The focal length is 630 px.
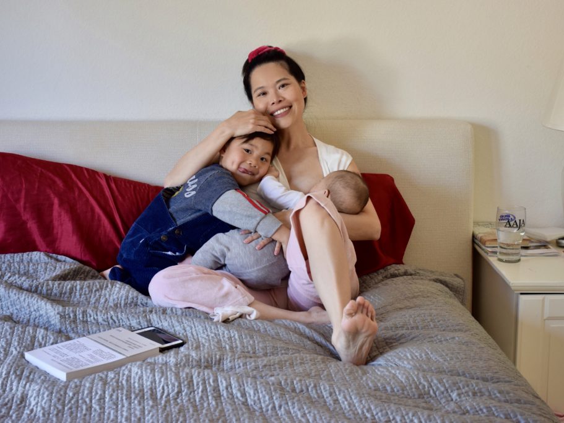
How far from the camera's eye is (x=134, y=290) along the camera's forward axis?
186 cm

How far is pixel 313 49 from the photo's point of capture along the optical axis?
7.76 feet

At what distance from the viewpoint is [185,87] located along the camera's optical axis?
239cm

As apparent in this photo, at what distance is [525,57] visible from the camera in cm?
236

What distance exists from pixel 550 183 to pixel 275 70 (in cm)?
116

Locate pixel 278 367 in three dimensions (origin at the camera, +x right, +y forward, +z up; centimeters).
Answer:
(-1, 136, -34)

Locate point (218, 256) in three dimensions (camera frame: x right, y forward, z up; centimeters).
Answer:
(-19, 187, -13)

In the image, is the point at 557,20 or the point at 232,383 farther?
the point at 557,20

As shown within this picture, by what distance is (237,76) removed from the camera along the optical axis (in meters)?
2.39

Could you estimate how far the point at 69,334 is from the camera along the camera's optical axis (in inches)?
62.6

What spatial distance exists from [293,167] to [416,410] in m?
1.13

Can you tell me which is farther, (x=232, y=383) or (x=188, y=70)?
(x=188, y=70)

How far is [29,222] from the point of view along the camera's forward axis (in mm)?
2099

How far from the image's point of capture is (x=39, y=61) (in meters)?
2.37

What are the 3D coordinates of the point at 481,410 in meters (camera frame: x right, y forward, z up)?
(0.39, 1.24, -0.39)

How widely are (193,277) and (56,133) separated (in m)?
0.90

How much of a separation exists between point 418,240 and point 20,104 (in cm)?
160

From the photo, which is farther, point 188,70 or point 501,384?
point 188,70

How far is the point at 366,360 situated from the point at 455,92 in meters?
1.29

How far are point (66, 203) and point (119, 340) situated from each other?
2.59ft

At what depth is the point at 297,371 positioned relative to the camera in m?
1.35
